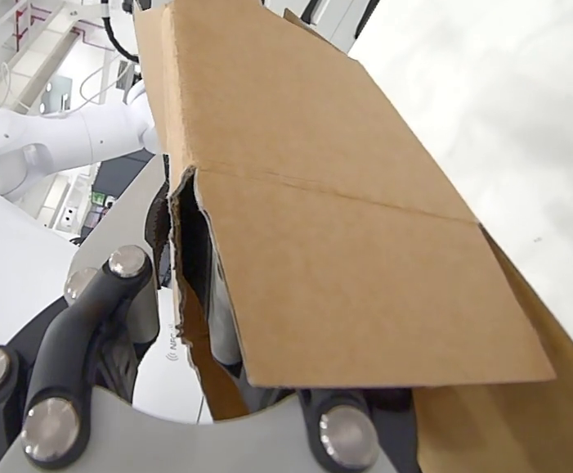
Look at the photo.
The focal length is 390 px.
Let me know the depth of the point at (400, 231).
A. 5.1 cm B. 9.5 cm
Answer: B
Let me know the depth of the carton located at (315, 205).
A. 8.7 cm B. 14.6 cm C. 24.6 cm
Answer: A
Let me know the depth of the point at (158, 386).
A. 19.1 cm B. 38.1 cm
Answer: B
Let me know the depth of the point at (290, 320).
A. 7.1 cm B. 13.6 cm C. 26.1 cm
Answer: A
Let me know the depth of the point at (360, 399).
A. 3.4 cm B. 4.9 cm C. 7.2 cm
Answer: C
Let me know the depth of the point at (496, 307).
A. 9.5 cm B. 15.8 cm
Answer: A
